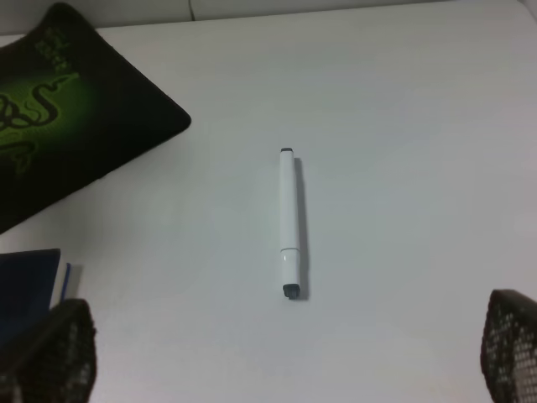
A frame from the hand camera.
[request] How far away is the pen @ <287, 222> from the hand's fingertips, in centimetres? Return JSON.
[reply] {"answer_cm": 31.6}
